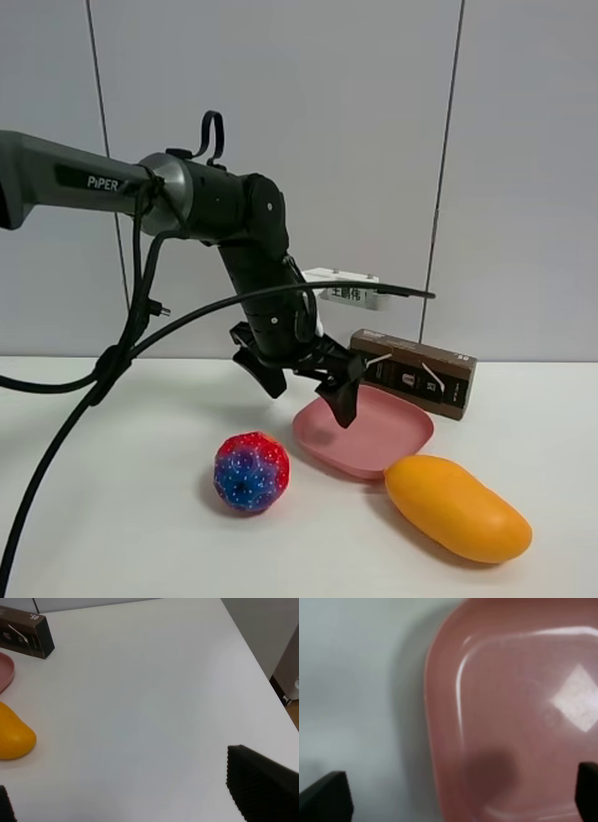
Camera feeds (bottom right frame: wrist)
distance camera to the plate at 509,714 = 15.5cm
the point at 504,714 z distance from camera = 15.5cm
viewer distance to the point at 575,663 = 15.9cm
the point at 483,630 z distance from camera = 15.3cm
